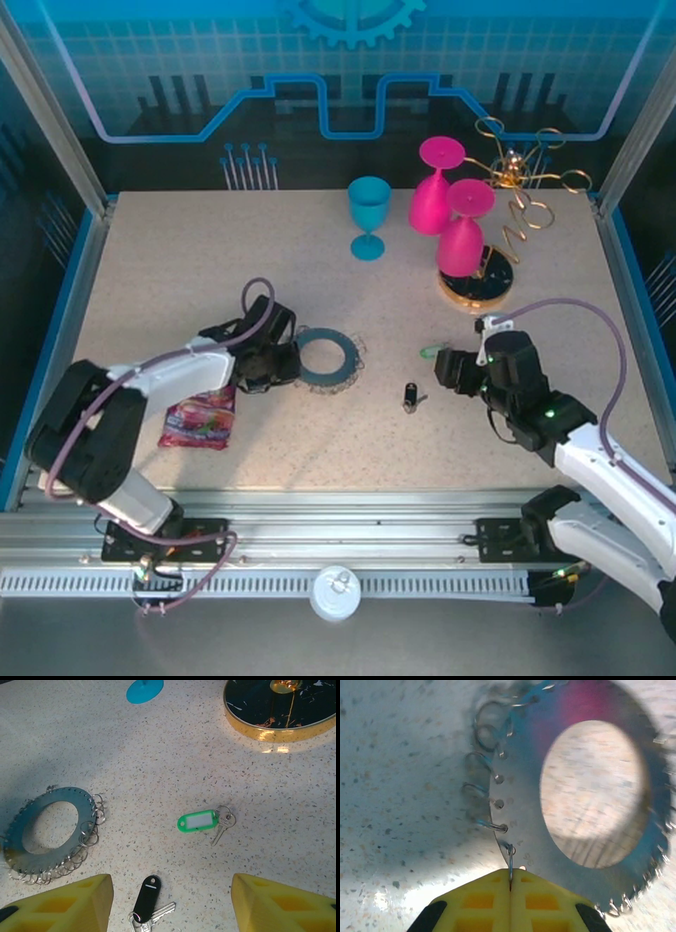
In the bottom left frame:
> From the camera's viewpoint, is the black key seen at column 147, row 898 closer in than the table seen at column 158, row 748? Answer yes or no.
Yes.
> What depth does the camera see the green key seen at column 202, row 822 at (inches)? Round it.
The camera is 9 in from the green key seen at column 202, row 822.
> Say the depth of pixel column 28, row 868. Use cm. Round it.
Approximately 29 cm.
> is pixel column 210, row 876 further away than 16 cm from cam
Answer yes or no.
Yes.
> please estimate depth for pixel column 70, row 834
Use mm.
Roughly 296 mm from the viewpoint.
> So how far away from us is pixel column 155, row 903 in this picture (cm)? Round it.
Estimated at 21 cm.
